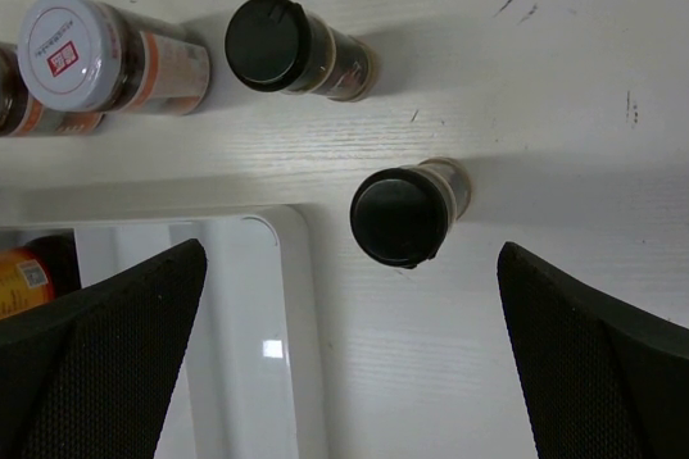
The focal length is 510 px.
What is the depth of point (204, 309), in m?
0.357
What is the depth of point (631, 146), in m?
0.267
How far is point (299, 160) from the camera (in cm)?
32.7
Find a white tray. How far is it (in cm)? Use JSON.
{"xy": [243, 435], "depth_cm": 35.8}
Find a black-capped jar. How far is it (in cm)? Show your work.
Position in the image: (404, 210)
Endpoints: (402, 167), (424, 260)
Apparent size = √((424 − 402)² + (260 − 167)²) = 96 px
Physical size ≈ 3.9 cm
Distance = focal length × physical size / apparent size = 510 × 3.9 / 96 = 20.7 cm
